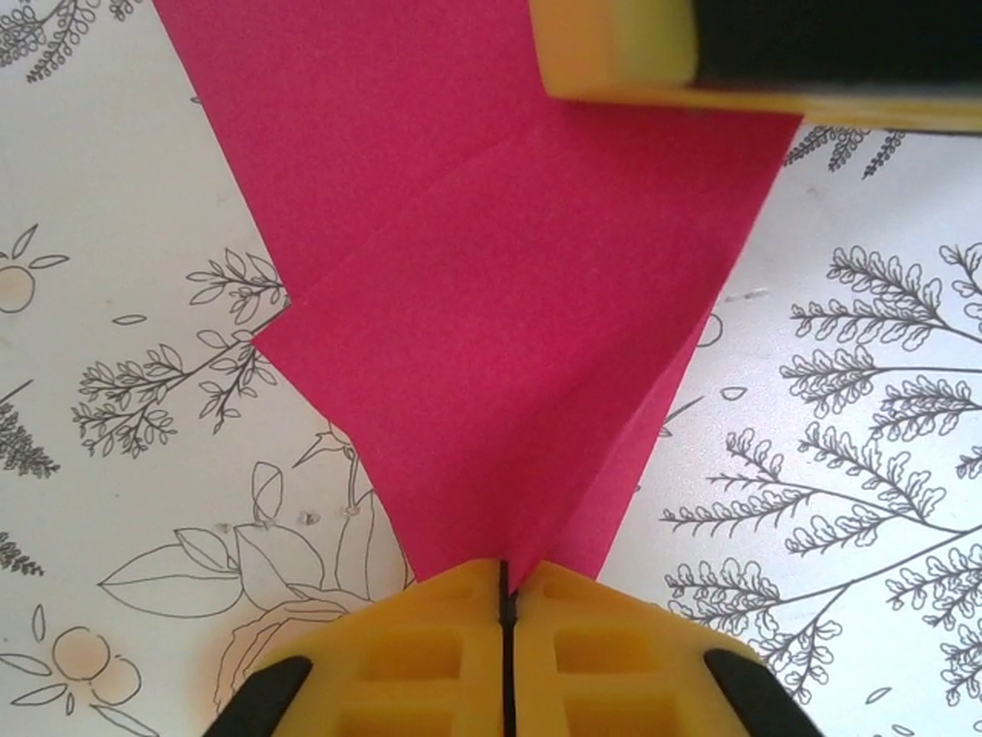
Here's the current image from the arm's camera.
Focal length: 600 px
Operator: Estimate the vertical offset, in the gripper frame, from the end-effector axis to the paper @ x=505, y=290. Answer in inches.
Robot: up 1.6 in
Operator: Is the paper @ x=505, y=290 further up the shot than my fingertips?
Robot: yes
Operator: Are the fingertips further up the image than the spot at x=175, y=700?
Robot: yes
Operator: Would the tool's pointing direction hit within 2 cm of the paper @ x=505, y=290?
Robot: no
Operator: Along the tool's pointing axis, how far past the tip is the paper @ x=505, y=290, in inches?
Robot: approx. 1.0 in
